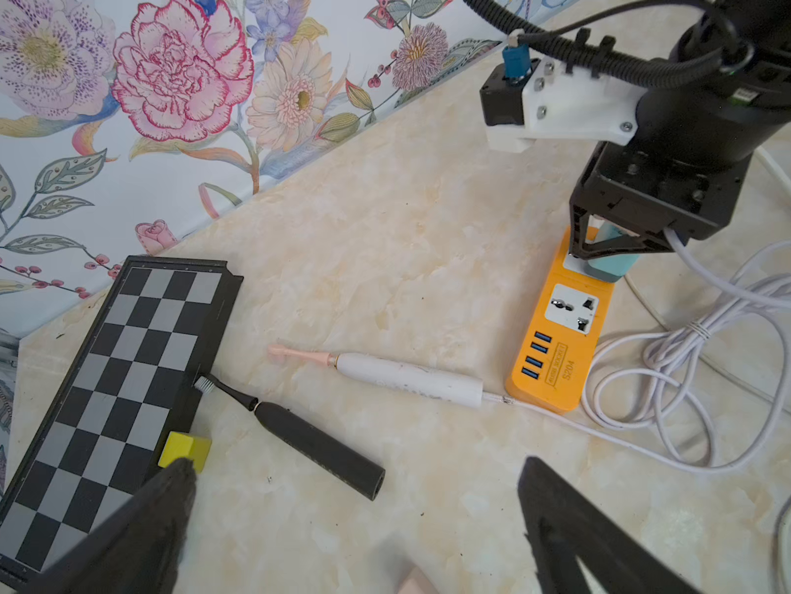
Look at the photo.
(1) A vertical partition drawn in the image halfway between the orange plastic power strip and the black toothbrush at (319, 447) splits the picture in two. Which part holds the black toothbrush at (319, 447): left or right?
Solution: left
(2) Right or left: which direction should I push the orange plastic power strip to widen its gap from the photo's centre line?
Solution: right
